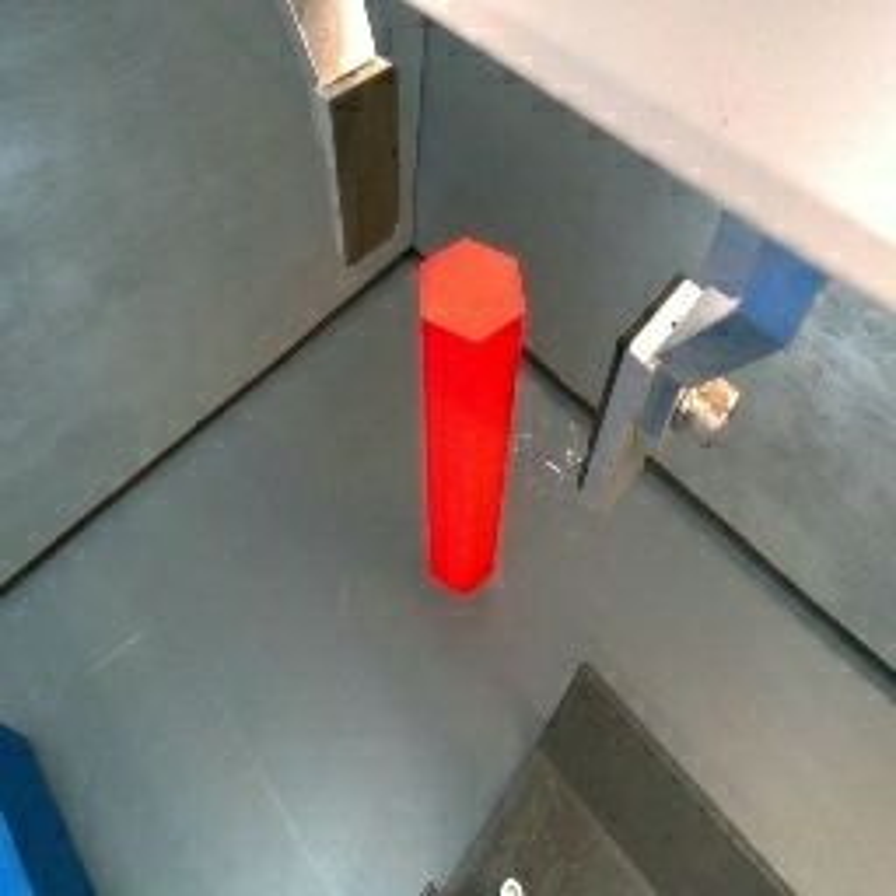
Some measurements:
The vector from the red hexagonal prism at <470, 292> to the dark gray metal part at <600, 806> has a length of 18.2 cm.
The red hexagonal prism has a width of 3.2 cm.
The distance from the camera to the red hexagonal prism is 19.4 cm.
